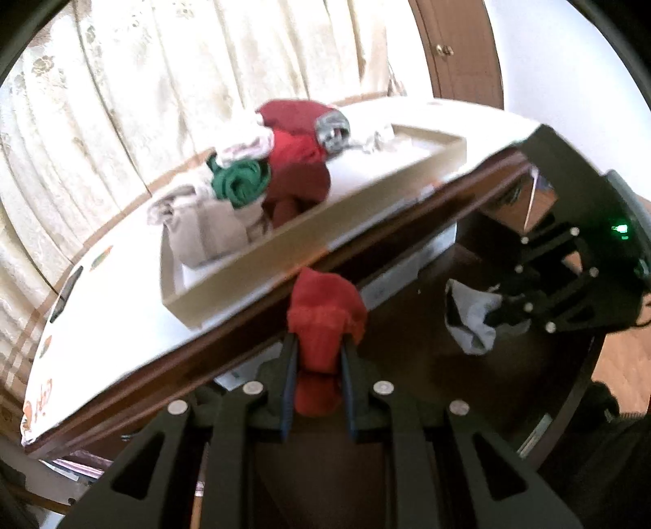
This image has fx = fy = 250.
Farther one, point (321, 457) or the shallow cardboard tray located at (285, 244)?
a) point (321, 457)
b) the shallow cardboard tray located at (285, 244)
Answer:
a) point (321, 457)
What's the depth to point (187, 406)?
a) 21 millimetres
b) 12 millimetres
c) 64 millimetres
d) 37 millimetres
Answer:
c) 64 millimetres
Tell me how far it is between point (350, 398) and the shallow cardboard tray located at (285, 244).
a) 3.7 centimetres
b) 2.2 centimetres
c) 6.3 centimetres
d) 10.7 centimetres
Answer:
d) 10.7 centimetres
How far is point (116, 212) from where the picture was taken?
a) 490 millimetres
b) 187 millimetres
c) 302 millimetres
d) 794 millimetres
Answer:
a) 490 millimetres
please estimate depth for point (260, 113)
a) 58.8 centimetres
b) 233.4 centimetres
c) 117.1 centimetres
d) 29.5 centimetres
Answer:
d) 29.5 centimetres
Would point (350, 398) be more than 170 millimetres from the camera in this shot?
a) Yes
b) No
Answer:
b) No
